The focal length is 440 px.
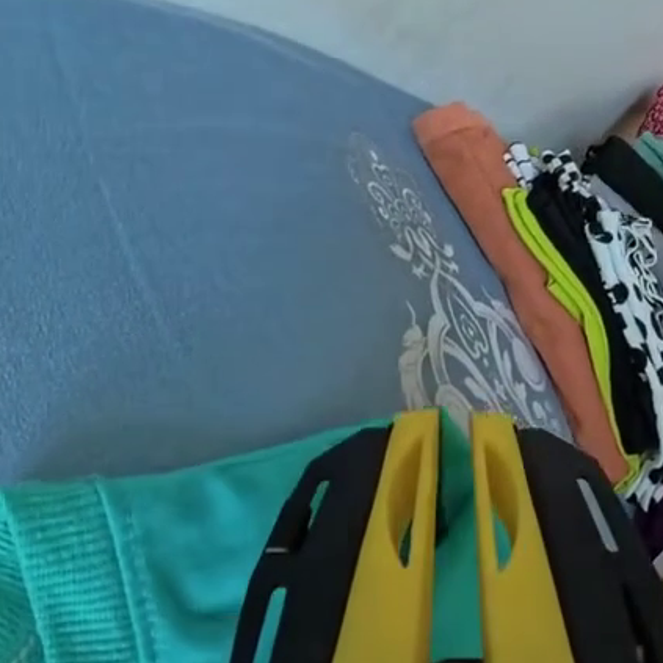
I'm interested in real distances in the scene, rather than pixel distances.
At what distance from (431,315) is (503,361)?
0.377 ft

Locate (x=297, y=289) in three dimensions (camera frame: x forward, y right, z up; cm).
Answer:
(26.9, -2.1, 2.5)

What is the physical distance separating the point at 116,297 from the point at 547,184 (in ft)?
1.489

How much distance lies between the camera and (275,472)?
7.23 inches

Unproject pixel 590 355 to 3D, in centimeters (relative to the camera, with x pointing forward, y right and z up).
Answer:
(42.6, 27.9, -1.6)

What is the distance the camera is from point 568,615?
54mm

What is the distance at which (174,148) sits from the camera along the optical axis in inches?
9.89

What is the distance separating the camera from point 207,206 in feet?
0.820

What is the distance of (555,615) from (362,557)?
3.7cm

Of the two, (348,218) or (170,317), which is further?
(348,218)

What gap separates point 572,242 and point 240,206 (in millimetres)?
341

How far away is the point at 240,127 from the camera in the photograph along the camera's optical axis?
0.300 meters

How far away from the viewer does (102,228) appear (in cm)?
19.9

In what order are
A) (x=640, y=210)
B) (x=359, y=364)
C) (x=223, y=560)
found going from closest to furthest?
(x=223, y=560), (x=359, y=364), (x=640, y=210)

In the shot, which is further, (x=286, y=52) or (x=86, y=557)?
(x=286, y=52)

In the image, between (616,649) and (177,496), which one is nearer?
(616,649)

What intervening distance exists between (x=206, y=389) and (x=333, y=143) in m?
0.263

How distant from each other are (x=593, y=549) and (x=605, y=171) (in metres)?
0.958

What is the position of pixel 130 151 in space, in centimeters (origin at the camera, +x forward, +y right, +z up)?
(22.8, -11.2, 10.0)

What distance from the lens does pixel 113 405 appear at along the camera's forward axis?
169 mm

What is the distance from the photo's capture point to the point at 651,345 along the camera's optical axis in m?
0.387

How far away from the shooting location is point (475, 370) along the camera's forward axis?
37.1cm

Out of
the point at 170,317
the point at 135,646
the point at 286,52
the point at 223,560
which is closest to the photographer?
the point at 135,646
